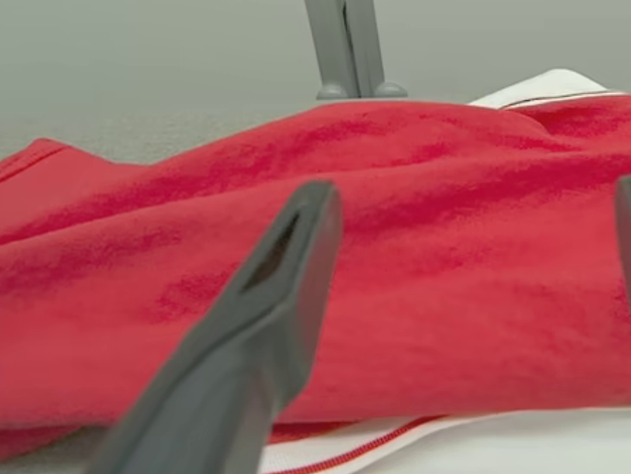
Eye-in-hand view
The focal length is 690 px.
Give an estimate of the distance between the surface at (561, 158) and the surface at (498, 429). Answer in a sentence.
The Euclidean distance from the surface at (561, 158) to the surface at (498, 429) measures 0.132m.
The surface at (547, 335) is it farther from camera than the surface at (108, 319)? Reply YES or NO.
NO
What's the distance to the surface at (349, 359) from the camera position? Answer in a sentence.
In camera coordinates, the surface at (349, 359) has a depth of 0.236m.
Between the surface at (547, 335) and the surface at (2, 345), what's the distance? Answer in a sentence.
The distance of the surface at (547, 335) from the surface at (2, 345) is about 0.197m.
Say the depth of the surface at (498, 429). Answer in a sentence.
Measured from the camera, the surface at (498, 429) is 0.229m away.
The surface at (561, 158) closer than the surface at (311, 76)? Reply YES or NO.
YES
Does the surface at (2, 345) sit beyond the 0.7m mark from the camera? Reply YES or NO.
NO
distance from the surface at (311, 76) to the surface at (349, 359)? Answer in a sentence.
Between the surface at (311, 76) and the surface at (349, 359), the distance is 0.623m.
